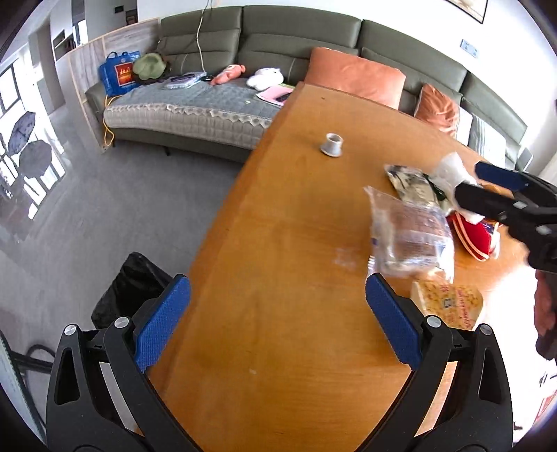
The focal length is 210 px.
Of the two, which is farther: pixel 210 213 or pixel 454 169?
pixel 210 213

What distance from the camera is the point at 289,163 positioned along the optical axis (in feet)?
0.953

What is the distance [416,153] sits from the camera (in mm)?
359

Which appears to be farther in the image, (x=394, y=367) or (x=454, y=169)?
(x=454, y=169)

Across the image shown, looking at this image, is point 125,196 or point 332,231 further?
point 125,196

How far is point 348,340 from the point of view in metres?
0.170

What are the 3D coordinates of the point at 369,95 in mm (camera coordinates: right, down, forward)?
(480, -680, 934)

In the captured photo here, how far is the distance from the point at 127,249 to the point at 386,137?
1.143 metres

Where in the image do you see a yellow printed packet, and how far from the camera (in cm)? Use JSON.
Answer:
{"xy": [449, 304], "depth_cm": 15.6}

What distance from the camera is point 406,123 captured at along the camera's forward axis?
43.9cm

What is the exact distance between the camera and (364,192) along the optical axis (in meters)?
0.275

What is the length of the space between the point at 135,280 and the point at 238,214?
69.1 centimetres

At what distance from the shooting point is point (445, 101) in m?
0.810

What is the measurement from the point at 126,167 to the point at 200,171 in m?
0.598

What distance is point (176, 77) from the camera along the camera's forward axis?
1.057 metres

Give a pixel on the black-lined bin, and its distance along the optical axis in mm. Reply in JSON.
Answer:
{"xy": [131, 289], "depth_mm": 640}

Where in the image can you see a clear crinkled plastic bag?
[411,236]

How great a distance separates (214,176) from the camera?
1189 millimetres

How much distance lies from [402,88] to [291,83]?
64.6 cm

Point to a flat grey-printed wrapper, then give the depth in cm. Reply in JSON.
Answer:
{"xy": [413, 184], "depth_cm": 26.9}

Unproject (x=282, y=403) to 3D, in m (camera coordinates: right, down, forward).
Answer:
(0.002, 0.153, 0.134)
